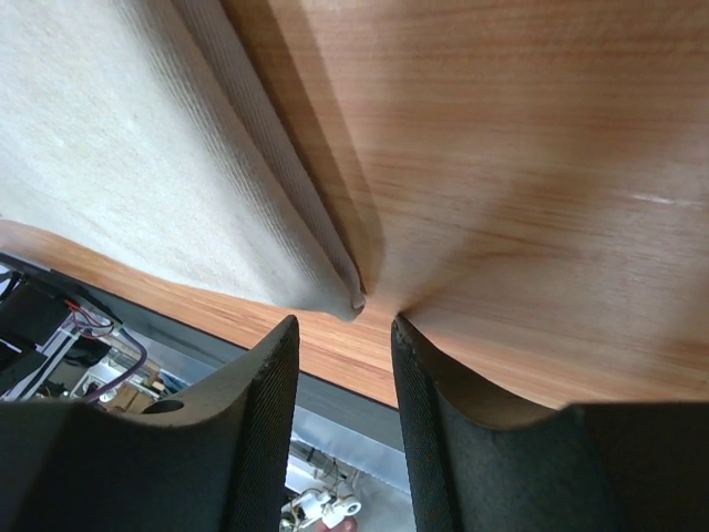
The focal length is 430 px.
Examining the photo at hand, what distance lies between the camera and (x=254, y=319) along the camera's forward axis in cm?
23.8

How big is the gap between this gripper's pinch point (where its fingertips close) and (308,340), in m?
0.079

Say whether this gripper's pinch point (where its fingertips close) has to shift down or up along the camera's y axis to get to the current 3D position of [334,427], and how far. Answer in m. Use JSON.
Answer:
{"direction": "down", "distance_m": 0.138}

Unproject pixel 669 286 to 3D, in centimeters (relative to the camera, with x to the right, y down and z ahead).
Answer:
(5.9, 0.4, 7.8)

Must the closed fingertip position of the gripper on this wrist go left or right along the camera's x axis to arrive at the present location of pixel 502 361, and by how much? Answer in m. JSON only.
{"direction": "right", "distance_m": 0.050}

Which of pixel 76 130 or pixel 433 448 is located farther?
pixel 76 130

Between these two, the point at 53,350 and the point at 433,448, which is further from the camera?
the point at 53,350

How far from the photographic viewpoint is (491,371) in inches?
5.90

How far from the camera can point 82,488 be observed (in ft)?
0.115

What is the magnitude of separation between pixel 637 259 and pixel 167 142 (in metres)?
0.092

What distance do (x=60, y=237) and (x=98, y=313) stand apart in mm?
236

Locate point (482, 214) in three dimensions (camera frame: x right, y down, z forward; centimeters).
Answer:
(2.6, -1.0, 8.5)

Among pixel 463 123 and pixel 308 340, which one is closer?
pixel 463 123

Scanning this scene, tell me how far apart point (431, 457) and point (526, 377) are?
2.98 inches

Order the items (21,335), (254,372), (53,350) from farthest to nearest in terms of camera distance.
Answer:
(53,350) > (21,335) > (254,372)

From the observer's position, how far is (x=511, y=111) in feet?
0.207

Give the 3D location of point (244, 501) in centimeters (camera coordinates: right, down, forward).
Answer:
(-1.8, 4.0, 7.2)

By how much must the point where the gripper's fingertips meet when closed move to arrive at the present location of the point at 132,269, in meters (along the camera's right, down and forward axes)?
(-0.139, -0.017, 0.126)

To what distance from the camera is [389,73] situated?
0.067 m

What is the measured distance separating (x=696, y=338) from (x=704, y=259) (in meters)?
0.027

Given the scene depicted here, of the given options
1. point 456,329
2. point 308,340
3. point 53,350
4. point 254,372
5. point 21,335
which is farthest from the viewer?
point 53,350

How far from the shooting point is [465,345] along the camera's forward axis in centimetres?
14.0

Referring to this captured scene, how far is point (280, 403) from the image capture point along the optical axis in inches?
4.12

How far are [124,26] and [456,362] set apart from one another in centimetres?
9.1

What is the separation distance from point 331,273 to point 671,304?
0.076 meters

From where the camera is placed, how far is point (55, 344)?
508 millimetres

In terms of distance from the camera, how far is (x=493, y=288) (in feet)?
0.345
